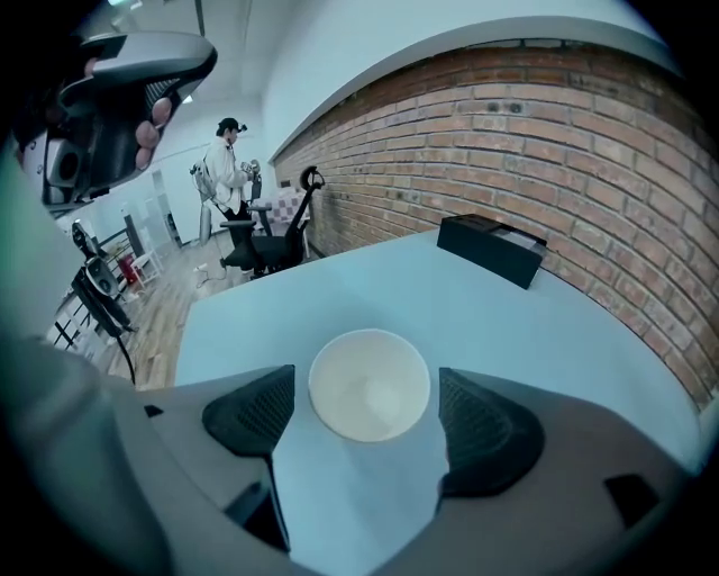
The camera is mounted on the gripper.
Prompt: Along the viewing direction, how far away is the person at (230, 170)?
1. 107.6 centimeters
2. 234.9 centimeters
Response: 1

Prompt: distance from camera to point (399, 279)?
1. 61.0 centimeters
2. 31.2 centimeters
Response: 2

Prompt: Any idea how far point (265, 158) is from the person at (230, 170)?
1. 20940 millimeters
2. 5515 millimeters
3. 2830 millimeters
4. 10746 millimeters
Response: 3

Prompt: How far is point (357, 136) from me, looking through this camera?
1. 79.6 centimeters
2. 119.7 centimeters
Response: 1

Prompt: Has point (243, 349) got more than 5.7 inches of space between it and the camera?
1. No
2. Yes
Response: 2

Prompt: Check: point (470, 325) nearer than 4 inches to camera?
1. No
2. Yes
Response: 1

